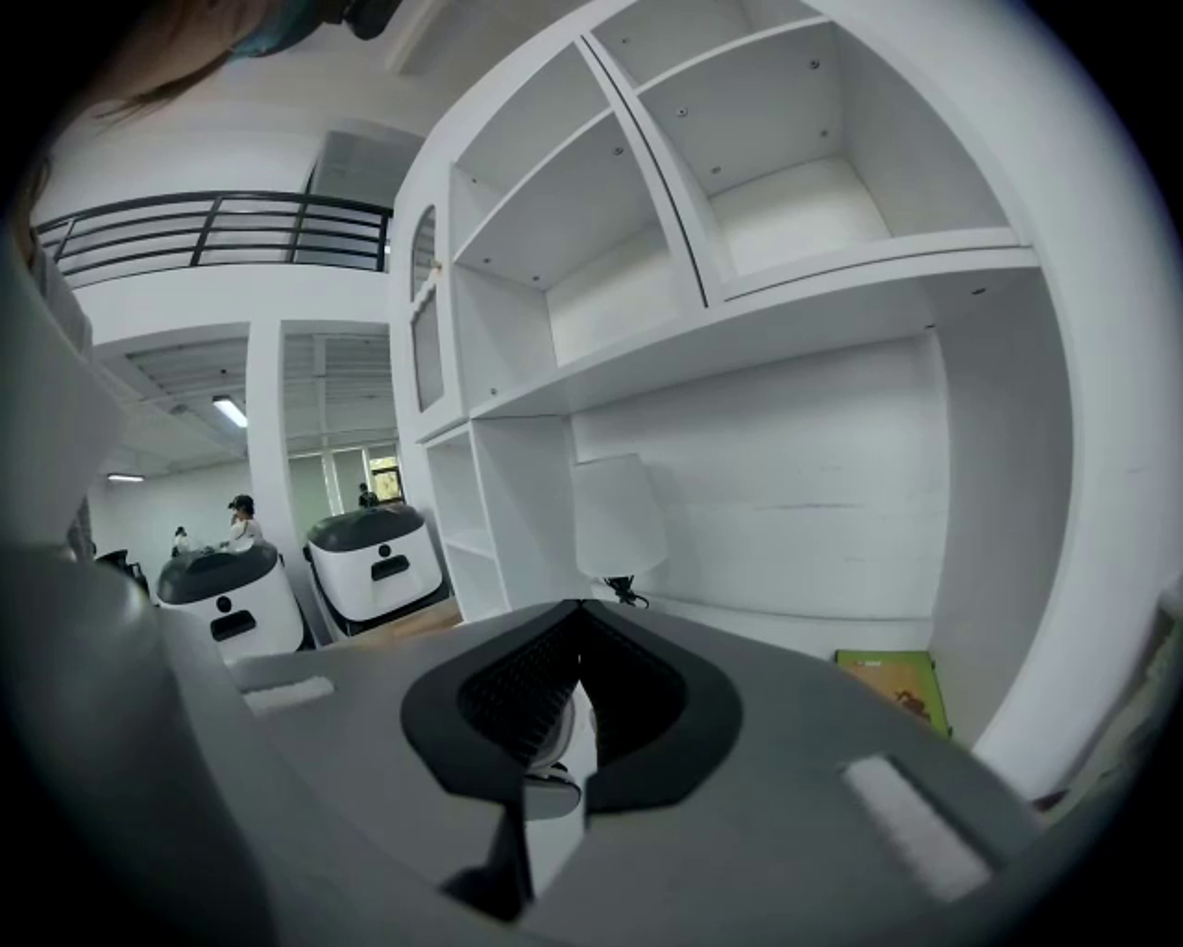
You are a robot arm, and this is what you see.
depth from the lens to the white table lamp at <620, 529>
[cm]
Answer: ~39.9 cm
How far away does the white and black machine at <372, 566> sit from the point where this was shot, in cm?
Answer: ~90.8 cm
